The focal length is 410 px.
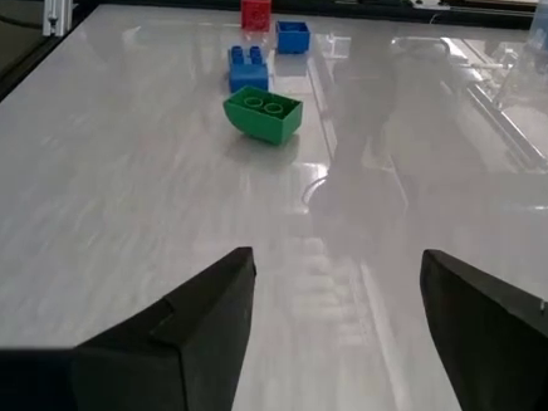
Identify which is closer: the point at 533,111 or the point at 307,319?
the point at 307,319

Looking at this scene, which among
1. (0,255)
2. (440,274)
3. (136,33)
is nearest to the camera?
(440,274)

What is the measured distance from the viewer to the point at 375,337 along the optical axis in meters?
0.181

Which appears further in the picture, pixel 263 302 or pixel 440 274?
pixel 263 302

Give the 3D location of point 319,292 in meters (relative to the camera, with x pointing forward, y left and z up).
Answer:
(0.199, -0.023, -0.042)

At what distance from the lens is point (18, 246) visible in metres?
0.213

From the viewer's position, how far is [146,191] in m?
0.249

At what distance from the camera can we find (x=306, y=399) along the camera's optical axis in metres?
0.161

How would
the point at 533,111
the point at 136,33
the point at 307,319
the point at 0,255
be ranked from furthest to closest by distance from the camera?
the point at 136,33 > the point at 533,111 > the point at 0,255 > the point at 307,319

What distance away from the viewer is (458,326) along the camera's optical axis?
0.085 metres

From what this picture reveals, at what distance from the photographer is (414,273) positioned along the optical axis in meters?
0.210

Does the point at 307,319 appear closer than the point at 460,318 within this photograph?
No

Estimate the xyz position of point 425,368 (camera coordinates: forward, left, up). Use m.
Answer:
(0.171, -0.064, -0.069)

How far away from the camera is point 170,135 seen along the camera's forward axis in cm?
29.6

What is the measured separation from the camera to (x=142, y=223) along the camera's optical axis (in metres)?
0.229

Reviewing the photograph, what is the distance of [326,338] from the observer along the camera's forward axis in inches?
7.12

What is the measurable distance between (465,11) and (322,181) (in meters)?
0.404

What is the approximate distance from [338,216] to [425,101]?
18.1 cm

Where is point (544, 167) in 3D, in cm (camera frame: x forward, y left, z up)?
(28.7, -19.9, 2.8)

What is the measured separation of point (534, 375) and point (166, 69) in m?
0.374

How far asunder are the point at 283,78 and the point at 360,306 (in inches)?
9.71

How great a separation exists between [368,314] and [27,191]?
0.204 m

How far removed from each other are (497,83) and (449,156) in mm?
164
